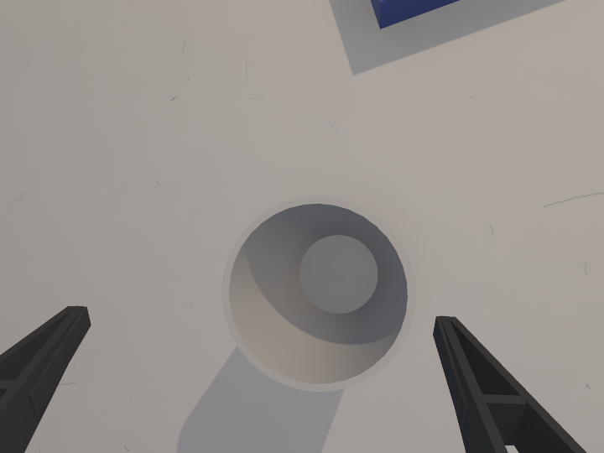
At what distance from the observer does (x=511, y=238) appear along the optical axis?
11.66 inches

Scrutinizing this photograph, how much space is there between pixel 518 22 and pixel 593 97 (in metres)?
0.060

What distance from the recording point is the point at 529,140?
29.6cm

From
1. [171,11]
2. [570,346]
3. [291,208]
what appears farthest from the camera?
[171,11]

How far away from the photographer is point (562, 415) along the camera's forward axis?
0.290 meters

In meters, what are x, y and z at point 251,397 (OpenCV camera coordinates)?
(-0.031, 0.104, 0.316)

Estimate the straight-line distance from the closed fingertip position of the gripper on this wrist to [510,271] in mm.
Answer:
221

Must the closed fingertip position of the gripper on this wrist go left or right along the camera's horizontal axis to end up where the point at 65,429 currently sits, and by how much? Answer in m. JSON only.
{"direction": "left", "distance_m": 0.143}

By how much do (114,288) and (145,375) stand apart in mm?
58

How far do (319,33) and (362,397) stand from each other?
0.220m

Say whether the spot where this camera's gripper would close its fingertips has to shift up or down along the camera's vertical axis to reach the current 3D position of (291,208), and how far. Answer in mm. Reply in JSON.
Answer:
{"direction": "up", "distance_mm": 28}

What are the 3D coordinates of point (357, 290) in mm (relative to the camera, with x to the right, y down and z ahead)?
(33, 38, 304)

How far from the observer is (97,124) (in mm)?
336

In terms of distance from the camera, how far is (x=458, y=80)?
0.303 meters

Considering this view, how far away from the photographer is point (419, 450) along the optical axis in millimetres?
301

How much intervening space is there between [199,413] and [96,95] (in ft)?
0.703

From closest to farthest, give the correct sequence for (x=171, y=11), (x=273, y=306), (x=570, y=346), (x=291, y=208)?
(x=291, y=208), (x=273, y=306), (x=570, y=346), (x=171, y=11)

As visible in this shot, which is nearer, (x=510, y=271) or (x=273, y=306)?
(x=273, y=306)

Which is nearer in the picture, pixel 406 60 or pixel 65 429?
pixel 406 60

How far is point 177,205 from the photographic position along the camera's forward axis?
1.070 ft

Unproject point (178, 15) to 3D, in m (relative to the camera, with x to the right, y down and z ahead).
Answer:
(-0.079, -0.134, 0.329)

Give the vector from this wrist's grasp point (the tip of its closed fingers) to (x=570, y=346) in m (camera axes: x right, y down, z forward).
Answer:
(0.160, 0.046, 0.174)

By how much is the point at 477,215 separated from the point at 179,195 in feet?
0.595

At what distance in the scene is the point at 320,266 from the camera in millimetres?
308

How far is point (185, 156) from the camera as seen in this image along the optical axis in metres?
0.326

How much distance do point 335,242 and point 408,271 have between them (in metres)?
0.115

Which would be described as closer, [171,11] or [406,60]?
[406,60]
